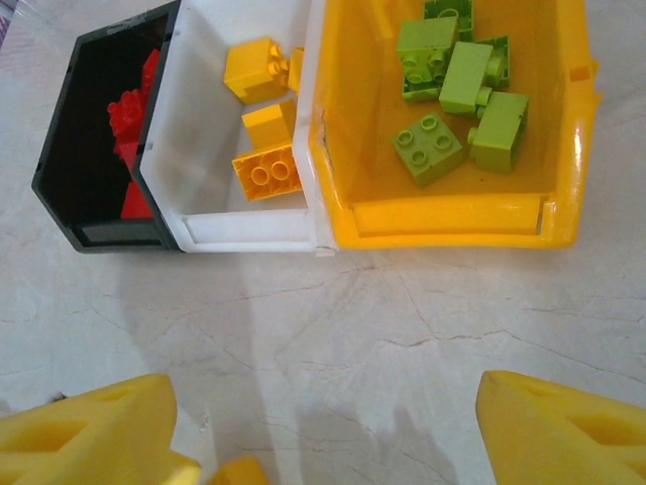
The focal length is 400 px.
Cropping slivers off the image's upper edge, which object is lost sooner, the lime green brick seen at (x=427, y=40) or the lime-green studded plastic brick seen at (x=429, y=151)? the lime green brick
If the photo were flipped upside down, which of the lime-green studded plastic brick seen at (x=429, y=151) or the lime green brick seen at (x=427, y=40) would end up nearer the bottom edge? the lime green brick
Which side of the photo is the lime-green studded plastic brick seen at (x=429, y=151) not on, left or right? left
